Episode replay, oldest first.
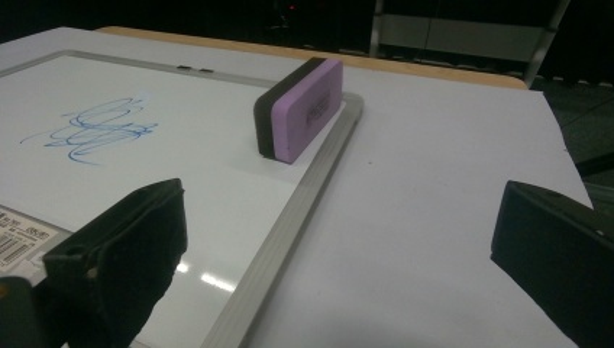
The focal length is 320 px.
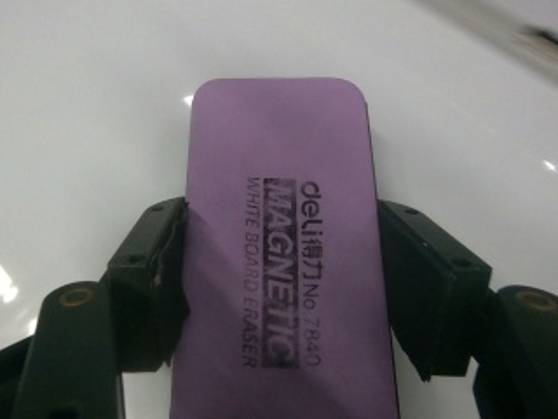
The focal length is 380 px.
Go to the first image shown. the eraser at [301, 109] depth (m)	0.239
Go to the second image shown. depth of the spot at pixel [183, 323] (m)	0.077
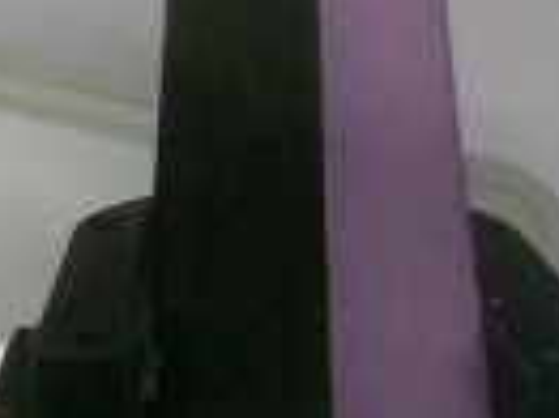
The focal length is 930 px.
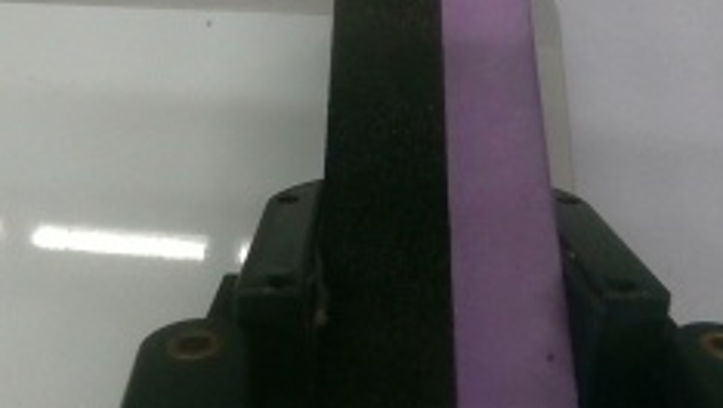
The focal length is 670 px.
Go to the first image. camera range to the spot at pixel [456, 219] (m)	0.219
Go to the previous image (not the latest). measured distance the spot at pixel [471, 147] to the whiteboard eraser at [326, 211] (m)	0.158
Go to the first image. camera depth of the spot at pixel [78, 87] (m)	0.365
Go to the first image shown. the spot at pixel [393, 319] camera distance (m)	0.165
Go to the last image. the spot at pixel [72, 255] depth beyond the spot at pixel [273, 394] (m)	0.061
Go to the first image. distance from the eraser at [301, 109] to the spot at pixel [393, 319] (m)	0.153
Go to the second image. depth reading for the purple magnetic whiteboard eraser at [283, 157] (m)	0.089
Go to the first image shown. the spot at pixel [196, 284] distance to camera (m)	0.174
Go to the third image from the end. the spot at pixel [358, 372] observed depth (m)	0.076
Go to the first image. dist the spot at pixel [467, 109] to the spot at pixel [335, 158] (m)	0.180
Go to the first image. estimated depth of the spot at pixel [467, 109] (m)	0.337
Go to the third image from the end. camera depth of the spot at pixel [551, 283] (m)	0.127
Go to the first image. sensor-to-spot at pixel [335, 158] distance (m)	0.255
